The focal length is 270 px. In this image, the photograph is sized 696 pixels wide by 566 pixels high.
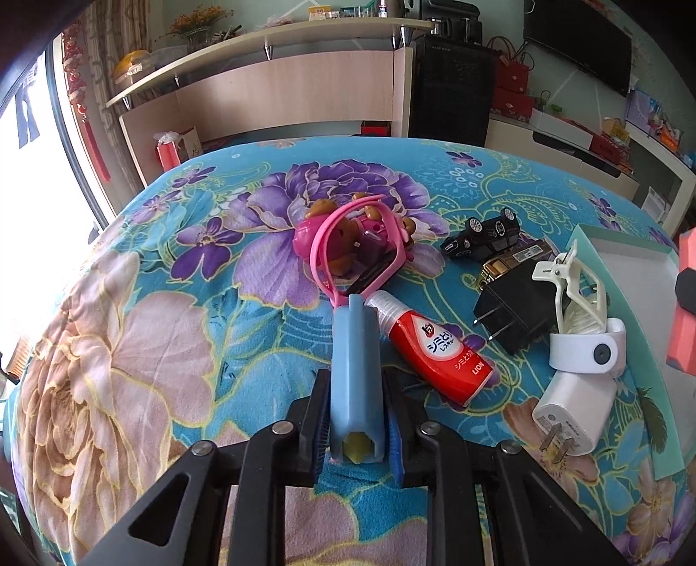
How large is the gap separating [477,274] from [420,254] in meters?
0.043

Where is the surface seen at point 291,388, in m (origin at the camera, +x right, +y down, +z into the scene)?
(-0.030, 0.040, 0.124)

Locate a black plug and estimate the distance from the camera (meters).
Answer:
[517, 311], 0.121 meters

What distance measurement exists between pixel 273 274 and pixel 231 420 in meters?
0.099

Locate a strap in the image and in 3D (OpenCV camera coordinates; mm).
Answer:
[317,251], at (-19, -29, 138)

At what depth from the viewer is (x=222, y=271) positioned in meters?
0.176

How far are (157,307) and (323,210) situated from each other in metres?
0.136

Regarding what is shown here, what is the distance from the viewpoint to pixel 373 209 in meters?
0.170

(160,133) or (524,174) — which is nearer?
(524,174)

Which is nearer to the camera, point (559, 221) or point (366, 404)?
point (366, 404)

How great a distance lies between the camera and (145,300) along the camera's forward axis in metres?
0.157

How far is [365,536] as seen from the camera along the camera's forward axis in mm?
81

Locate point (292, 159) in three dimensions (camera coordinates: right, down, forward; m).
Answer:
(-0.076, -0.186, 0.294)

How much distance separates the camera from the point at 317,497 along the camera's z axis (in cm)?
9.3

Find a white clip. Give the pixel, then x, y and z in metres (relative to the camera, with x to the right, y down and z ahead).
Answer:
[573,287], at (0.119, -0.011, 0.108)

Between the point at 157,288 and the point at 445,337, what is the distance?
0.200 m

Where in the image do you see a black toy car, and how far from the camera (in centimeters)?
(482, 232), 15.7 centimeters

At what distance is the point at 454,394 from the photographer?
0.110 m

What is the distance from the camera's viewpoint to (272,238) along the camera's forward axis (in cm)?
19.5

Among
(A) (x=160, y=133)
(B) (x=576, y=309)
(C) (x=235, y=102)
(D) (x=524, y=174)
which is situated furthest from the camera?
(C) (x=235, y=102)

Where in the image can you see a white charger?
[573, 401]

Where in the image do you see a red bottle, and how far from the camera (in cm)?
(435, 352), 11.6 cm

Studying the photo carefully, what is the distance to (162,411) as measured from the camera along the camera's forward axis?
0.366ft
